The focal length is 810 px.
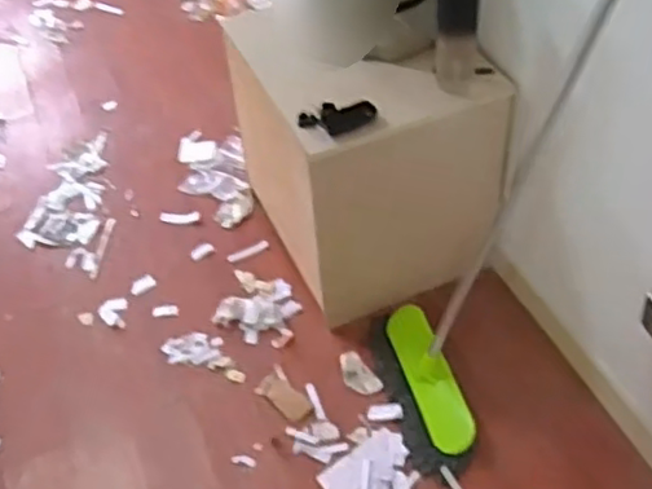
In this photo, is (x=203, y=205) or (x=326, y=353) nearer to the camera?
(x=326, y=353)

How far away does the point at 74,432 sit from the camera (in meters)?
1.782

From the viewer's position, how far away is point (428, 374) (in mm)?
1749

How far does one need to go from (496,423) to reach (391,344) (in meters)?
0.295

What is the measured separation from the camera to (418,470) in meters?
1.659

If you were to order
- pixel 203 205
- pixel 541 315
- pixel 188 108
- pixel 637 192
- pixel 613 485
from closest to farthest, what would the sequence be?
pixel 637 192 < pixel 613 485 < pixel 541 315 < pixel 203 205 < pixel 188 108

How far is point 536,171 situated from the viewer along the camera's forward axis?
1639 millimetres

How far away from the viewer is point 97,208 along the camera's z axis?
7.499 ft

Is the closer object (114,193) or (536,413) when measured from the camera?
(536,413)

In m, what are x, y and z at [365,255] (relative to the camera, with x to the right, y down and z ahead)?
(0.089, 0.024, 1.772)

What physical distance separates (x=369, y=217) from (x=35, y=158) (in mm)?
1268

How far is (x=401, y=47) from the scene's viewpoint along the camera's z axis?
1690 mm

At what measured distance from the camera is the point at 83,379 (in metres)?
1.893

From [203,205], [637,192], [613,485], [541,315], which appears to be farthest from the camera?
[203,205]

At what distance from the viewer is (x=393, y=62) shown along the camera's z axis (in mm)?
1704

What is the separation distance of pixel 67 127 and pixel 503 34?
58.17 inches

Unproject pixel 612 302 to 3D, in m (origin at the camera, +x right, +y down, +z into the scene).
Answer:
(0.566, 0.113, 1.568)

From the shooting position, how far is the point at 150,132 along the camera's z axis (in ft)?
8.135

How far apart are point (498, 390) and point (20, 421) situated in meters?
1.052

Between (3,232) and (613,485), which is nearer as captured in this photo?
(613,485)

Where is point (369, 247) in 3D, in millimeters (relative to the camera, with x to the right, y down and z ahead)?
(96, 6, 1754)

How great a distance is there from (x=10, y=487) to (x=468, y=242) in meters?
1.109

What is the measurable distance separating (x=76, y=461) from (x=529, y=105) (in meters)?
1.198
